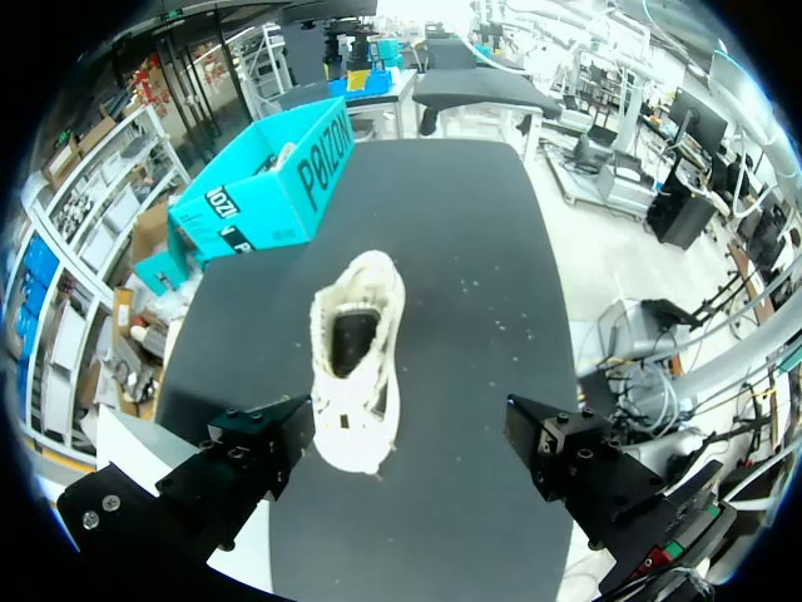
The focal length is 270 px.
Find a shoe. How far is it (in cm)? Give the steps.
Position in the image: (357, 312)
Edges: (312, 359), (393, 363)
Span in pixels = √((393 − 312)² + (363 − 359)²) = 81 px
True span ≈ 8.1 cm
Distance = focal length × true span / span in pixels = 270 × 8.1 / 81 = 27.0 cm
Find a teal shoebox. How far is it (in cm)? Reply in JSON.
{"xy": [243, 206], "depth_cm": 35.0}
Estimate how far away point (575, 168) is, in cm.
163.7
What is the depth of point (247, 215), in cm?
36.7
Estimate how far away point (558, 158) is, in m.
1.718
